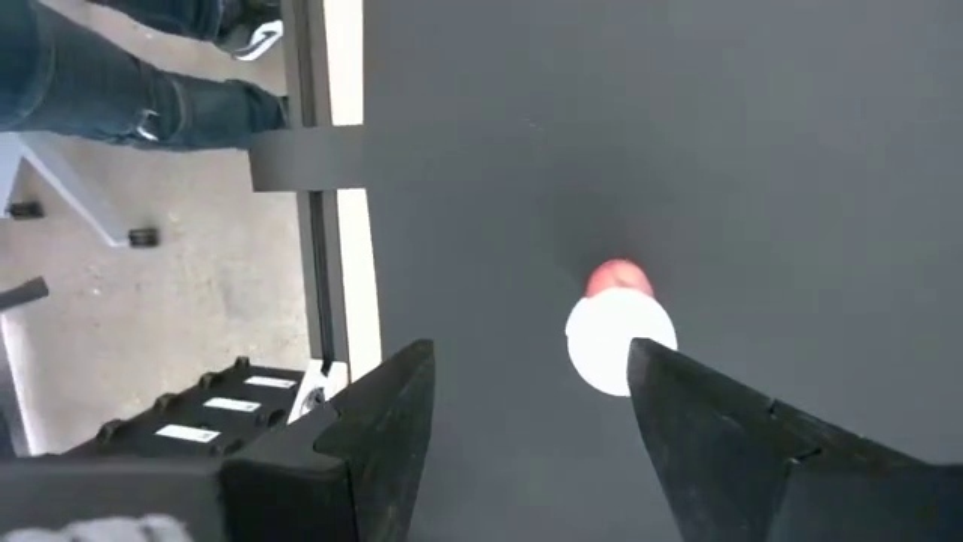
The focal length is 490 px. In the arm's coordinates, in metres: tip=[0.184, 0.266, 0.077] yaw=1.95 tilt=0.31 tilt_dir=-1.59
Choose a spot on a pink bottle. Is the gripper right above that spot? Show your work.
Pink bottle: at (617, 334)
Where the gripper would land: (572, 272)
Gap right in the picture ~ 0.018 m
Gap up in the picture ~ -0.001 m
Picture right, in the arm's axes = (cos(yaw), sin(yaw)) = (cos(1.95), sin(1.95)) = (-0.370, 0.929)
Picture up, in the arm's axes = (-sin(yaw), cos(yaw)) = (-0.929, -0.370)
Move = gap right * picture right + gap up * picture up = 0.018 * (-0.370, 0.929) + (-0.001) * (-0.929, -0.370) = (-0.006, 0.017) m
New position = tip + move = (0.184, 0.266) + (-0.006, 0.017) = (0.178, 0.283) m
Length of the move = sqrt((-0.006)**2 + 0.017**2) = 0.018 m
Lined up (within 0.02 m)? 0.018 < 0.02, so yes
